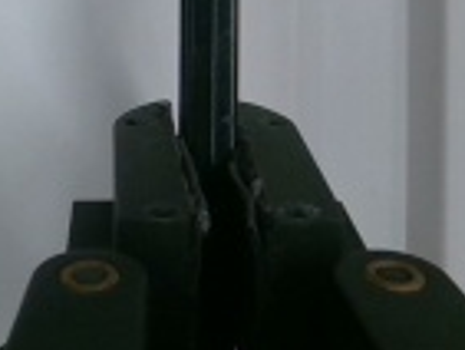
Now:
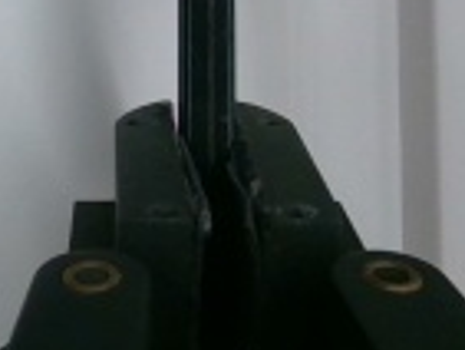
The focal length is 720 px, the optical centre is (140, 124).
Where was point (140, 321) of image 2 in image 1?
on the gripper
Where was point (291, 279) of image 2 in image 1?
on the gripper
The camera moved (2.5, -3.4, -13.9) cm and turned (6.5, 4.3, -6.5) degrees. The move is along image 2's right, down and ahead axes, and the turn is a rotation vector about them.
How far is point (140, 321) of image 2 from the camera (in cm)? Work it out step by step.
Same point in image 1: it moves with the camera, so can't triangulate
Estimated depth ≈ 6.6 cm
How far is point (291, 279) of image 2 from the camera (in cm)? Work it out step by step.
Same point in image 1: it moves with the camera, so can't triangulate
Estimated depth ≈ 7.7 cm
